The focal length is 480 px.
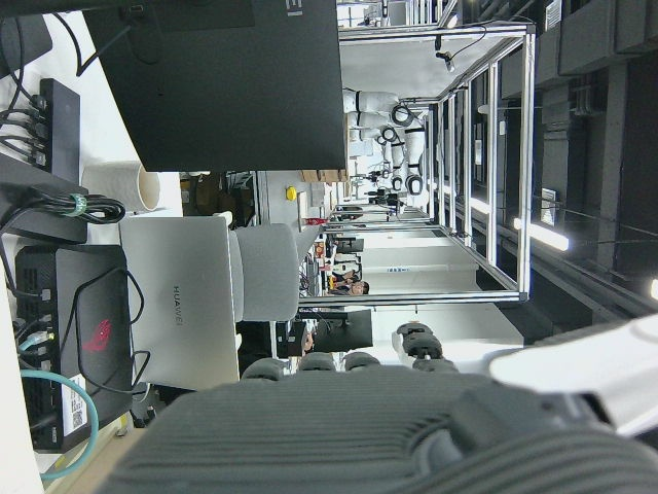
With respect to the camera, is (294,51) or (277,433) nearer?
(277,433)

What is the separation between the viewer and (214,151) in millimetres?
736

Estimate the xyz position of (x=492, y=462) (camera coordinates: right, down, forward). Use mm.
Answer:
(22, 29, 65)

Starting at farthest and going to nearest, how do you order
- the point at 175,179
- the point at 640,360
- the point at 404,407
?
the point at 175,179 → the point at 640,360 → the point at 404,407

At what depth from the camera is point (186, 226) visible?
0.775 meters

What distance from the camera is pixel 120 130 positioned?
83.7 cm

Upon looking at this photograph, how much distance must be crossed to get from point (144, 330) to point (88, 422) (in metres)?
0.213

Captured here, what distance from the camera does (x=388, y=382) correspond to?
0.106 m

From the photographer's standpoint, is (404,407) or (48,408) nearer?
(404,407)

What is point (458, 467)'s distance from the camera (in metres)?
0.066

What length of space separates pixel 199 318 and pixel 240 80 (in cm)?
39.8

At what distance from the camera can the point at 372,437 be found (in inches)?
3.36

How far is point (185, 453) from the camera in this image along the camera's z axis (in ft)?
0.288

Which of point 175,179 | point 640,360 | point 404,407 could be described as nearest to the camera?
point 404,407

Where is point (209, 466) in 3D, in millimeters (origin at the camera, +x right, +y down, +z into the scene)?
(-21, 38, 84)

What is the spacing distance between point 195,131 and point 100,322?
318 millimetres

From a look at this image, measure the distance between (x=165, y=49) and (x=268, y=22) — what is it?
0.482 ft

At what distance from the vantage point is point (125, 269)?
77.6 centimetres

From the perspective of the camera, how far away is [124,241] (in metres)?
0.802

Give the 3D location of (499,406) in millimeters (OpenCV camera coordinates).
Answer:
(28, 26, 79)

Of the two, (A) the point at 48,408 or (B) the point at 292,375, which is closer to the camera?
(B) the point at 292,375

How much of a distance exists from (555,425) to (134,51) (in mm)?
700

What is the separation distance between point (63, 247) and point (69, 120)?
18.4 cm
